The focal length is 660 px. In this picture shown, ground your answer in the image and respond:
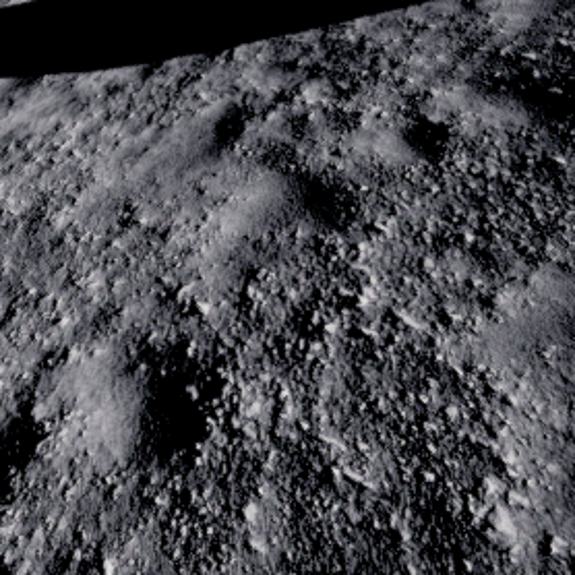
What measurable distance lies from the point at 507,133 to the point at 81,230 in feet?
11.9

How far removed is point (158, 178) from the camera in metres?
6.10

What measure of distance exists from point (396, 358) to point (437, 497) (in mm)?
848

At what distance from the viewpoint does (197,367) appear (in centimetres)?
429

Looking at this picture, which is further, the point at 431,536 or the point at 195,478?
the point at 195,478

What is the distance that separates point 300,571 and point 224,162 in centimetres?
375

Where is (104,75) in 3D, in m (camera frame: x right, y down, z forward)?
(-2.46, -2.86, 8.43)

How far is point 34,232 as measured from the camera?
5730mm

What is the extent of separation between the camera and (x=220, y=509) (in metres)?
3.55

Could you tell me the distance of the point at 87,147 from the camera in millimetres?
6852

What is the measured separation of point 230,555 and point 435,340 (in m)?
1.66

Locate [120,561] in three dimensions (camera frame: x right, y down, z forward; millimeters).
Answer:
(-831, 1297, 3412)

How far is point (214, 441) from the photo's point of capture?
12.7 ft

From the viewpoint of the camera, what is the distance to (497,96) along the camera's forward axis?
6.16 metres

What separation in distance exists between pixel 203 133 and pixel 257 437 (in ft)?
12.2

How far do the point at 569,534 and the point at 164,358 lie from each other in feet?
7.39

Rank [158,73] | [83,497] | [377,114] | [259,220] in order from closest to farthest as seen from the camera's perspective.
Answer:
1. [83,497]
2. [259,220]
3. [377,114]
4. [158,73]

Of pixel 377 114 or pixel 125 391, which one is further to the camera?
pixel 377 114

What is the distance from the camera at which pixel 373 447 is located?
3.71 meters

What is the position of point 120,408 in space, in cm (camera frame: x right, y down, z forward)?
(-103, 72, 412)

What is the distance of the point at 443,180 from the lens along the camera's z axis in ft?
17.6

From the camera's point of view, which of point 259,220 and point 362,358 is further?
point 259,220

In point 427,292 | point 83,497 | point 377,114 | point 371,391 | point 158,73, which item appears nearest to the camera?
point 83,497
